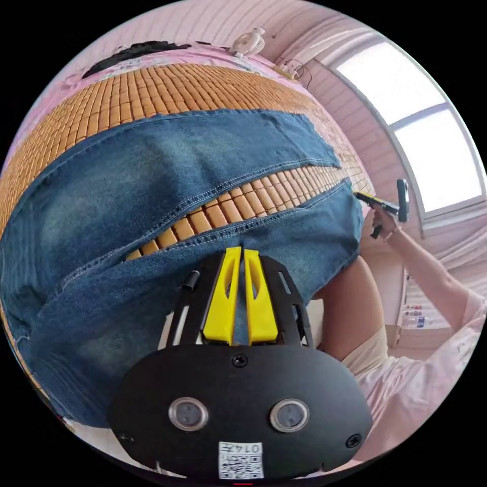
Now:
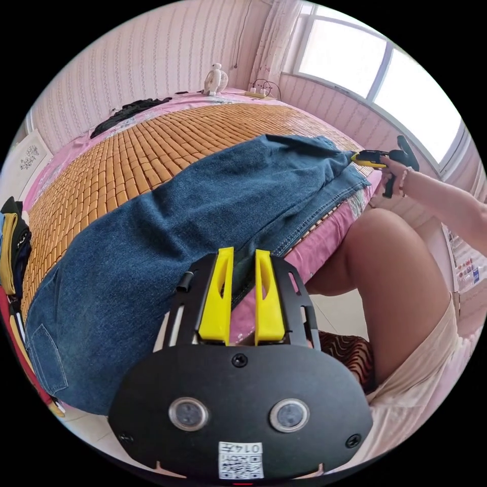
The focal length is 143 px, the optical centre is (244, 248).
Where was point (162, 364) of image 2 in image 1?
on the gripper
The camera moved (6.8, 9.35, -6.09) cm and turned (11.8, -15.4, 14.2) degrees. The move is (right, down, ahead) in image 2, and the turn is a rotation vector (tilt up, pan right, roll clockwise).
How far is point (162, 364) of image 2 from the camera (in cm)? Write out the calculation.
Match in image 1: it moves with the camera, so can't triangulate
Depth by eye ≈ 4.0 cm
